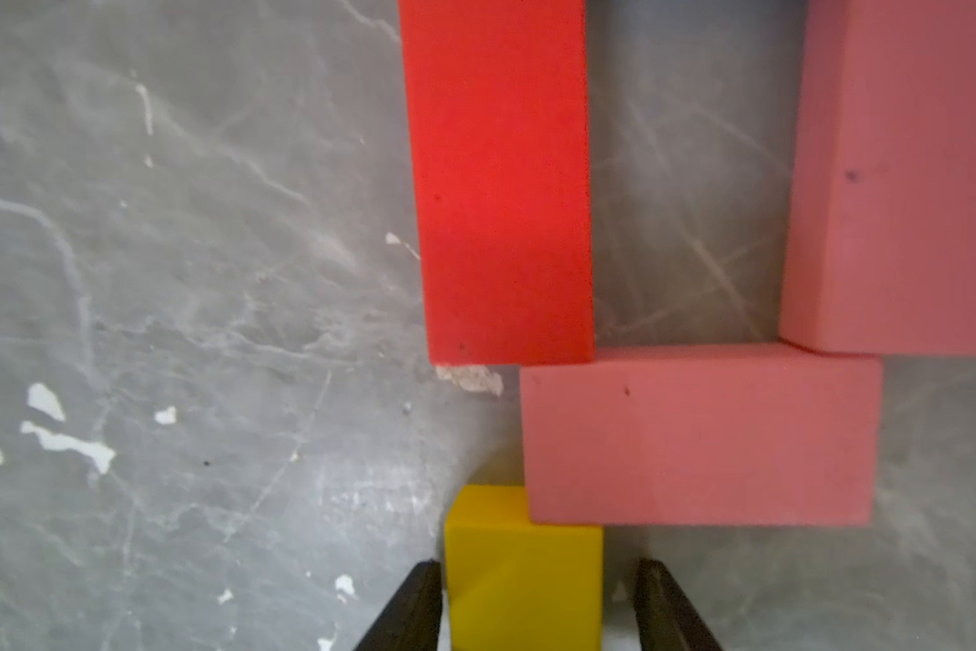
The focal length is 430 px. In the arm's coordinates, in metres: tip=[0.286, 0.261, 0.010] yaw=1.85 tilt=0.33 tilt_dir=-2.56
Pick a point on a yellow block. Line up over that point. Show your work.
Yellow block: at (523, 605)
Spot straight below the gripper: (532, 586)
Error right in the image ≈ -0.001 m
Error up in the image ≈ 0.004 m
Image right, in the arm's axes = (cos(yaw), sin(yaw)) = (cos(1.85), sin(1.85)) = (-0.276, 0.961)
Image up, in the arm's axes = (-sin(yaw), cos(yaw)) = (-0.961, -0.276)
Move = error right × image right + error up × image up = -0.001 × (-0.276, 0.961) + 0.004 × (-0.961, -0.276) = (-0.004, -0.002) m
New position = tip + move = (0.286, 0.261) + (-0.004, -0.002) = (0.282, 0.259) m
Length of the move = √((-0.004)² + (-0.002)²) = 0.004 m
Lined up to begin with (within 0.02 m)? 0.004 < 0.02, so yes
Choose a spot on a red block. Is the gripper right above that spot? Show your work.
Red block: at (501, 159)
Spot straight below the gripper: (532, 586)
Error right in the image ≈ -0.005 m
Error up in the image ≈ 0.081 m
Image right, in the arm's axes = (cos(yaw), sin(yaw)) = (cos(1.85), sin(1.85)) = (-0.276, 0.961)
Image up, in the arm's axes = (-sin(yaw), cos(yaw)) = (-0.961, -0.276)
Move = error right × image right + error up × image up = -0.005 × (-0.276, 0.961) + 0.081 × (-0.961, -0.276) = (-0.076, -0.027) m
New position = tip + move = (0.286, 0.261) + (-0.076, -0.027) = (0.210, 0.234) m
Length of the move = √((-0.076)² + (-0.027)²) = 0.081 m
Lined up (within 0.02 m)? 0.081 ≥ 0.02, so no
